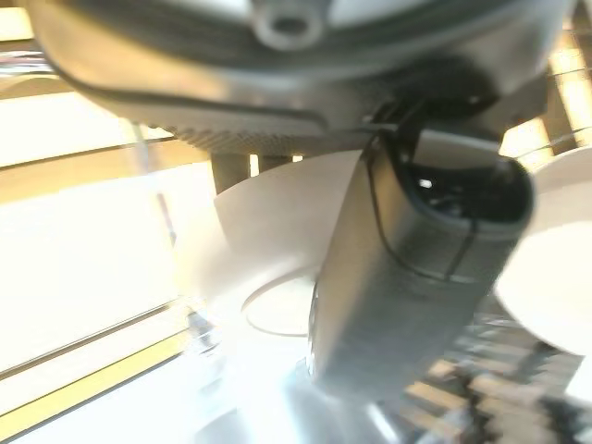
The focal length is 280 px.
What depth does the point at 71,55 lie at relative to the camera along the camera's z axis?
5.3 centimetres

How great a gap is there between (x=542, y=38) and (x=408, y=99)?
0.84 inches

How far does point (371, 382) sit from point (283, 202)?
6.9 centimetres

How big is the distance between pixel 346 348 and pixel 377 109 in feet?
0.22

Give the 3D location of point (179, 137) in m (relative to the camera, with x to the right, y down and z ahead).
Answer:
(-0.036, -0.027, 0.080)

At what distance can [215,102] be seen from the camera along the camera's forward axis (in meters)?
0.06

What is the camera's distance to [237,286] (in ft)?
0.36

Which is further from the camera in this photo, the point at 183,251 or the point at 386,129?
the point at 183,251

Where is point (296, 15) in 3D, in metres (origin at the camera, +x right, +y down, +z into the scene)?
(-0.002, -0.034, 0.045)

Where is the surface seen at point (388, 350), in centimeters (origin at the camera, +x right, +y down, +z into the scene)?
(2.3, 3.4, 8.1)

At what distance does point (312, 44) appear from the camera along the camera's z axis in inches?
1.97

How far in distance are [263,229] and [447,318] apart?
6.5 centimetres

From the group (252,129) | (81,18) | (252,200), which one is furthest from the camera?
(252,200)

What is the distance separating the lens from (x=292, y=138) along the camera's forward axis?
0.252ft

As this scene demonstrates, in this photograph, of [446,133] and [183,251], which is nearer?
[446,133]

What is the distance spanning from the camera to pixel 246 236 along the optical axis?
104mm

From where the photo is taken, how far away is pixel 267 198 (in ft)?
0.34

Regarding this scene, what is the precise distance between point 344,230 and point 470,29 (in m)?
0.05

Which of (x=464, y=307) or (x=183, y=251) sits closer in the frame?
(x=464, y=307)

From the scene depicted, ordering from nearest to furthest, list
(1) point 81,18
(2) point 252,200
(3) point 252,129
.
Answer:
(1) point 81,18, (3) point 252,129, (2) point 252,200

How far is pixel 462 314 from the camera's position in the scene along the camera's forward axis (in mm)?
68

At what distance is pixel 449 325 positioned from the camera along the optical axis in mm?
71
